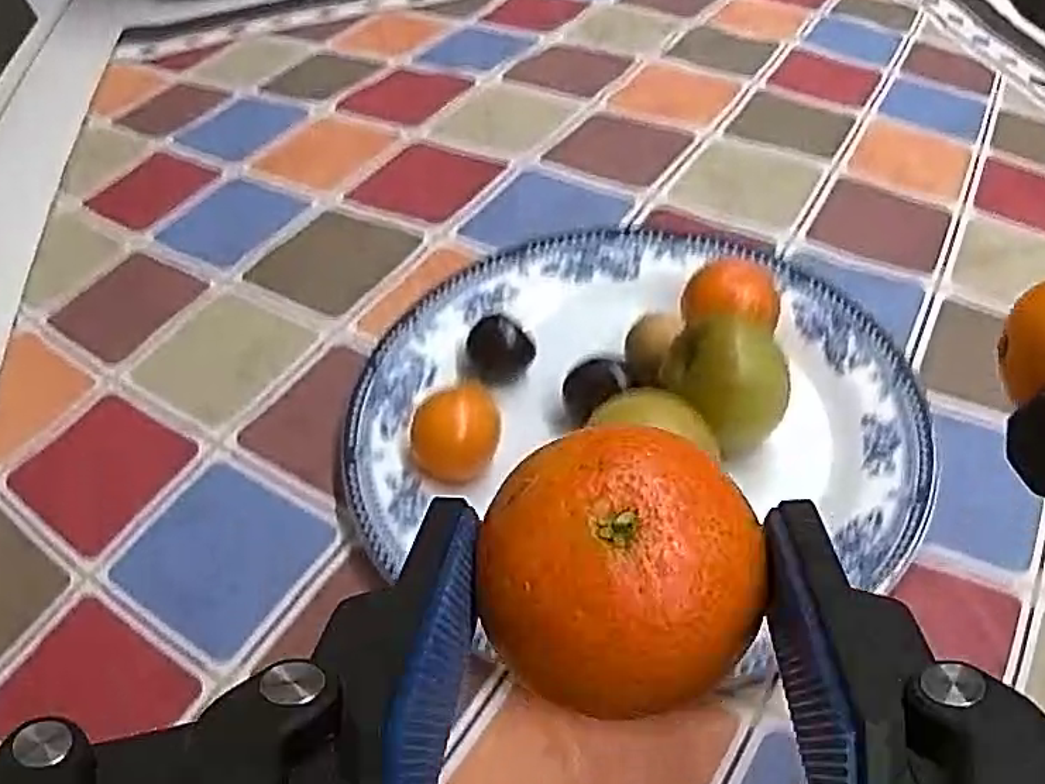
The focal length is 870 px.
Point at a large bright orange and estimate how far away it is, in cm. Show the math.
Position in the image: (618, 563)
Edge pixels: (477, 572), (765, 572)
Size in pixels = 765 - 477 = 288 px
Real size ≈ 3.7 cm
Depth = focal length · real size / size in pixels = 870 · 3.7 / 288 = 11.2 cm
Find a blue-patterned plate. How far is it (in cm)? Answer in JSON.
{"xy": [853, 442], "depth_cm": 31.3}
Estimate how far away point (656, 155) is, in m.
0.474
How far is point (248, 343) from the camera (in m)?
0.356
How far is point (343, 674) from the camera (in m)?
0.080
